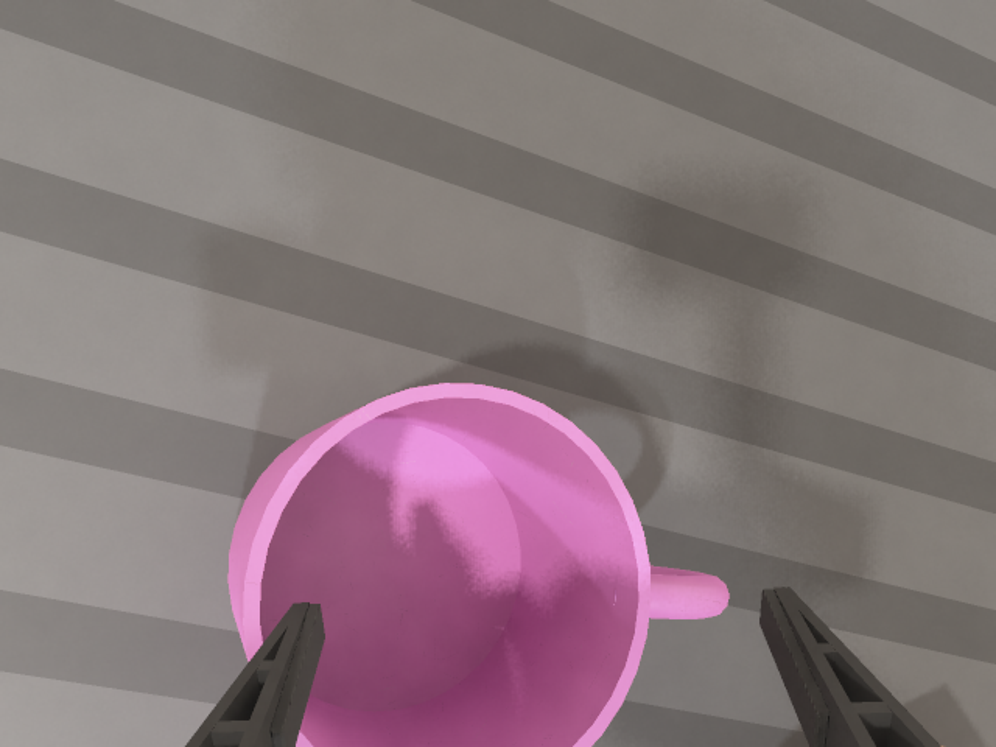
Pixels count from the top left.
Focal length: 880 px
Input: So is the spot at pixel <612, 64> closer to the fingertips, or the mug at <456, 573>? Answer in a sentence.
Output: Between the spot at pixel <612, 64> and the mug at <456, 573>, my fingertips are closest to the mug at <456, 573>.
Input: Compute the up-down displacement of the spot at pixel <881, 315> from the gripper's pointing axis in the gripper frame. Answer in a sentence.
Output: The vertical component of the spot at pixel <881, 315>'s offset from the gripper axis, in the wrist image, is 0.3 centimeters up.
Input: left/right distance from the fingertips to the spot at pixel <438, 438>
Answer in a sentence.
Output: Relative to the jaws, the side-to-side position of the spot at pixel <438, 438> is 2.6 centimeters left.
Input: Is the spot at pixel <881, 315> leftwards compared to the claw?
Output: no
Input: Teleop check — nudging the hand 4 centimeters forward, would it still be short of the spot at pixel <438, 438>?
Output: yes
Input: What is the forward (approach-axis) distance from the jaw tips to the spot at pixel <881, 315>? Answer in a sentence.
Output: The along-axis distance from the fingertips to the spot at pixel <881, 315> works out to 16.3 centimeters.
